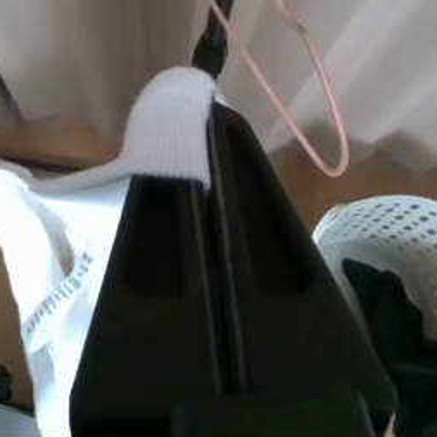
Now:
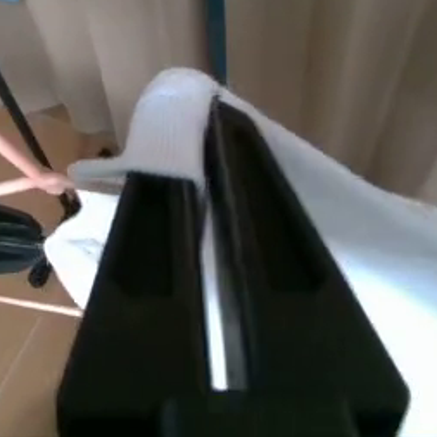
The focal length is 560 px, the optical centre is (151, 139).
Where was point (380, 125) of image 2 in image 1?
[140, 23]
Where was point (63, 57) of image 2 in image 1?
out of view
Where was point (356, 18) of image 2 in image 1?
out of view
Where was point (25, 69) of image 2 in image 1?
out of view
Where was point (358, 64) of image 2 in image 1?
out of view
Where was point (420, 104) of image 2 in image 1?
out of view
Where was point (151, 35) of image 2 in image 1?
out of view
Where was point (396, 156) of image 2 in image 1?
[162, 50]
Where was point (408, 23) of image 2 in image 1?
out of view
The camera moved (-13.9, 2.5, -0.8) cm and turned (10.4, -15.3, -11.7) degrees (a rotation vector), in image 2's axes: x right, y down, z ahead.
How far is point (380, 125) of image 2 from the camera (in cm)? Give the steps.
In image 1: (140, 23)
Lens distortion: small
With the camera's turn undone = (140, 23) rotated by (-10.4, 15.3, 11.7) degrees = (304, 140)
Shift in x = 304 - 380 = -76 px
Pixels from centre = 304 - 151 = 153 px
Depth = (focal length × move right - pixels from centre × move ahead) / shift = (560 × (-13.9) - 153 × (-0.8)) / (-76) = (-7784 - (-122.4)) / (-76) = -7661.6 / (-76) = 100.8 cm
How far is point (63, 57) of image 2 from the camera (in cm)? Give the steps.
In image 1: out of view, so can't triangulate
Estimated depth ≈ 116.5 cm
